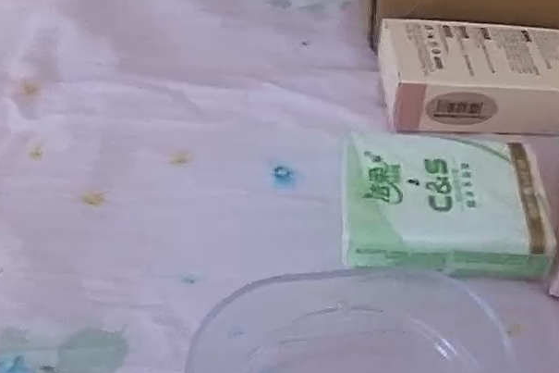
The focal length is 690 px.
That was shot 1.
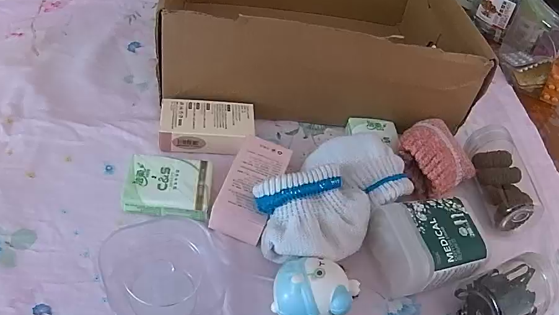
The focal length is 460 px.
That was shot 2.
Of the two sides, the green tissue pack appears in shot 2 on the left.
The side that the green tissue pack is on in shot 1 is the right.
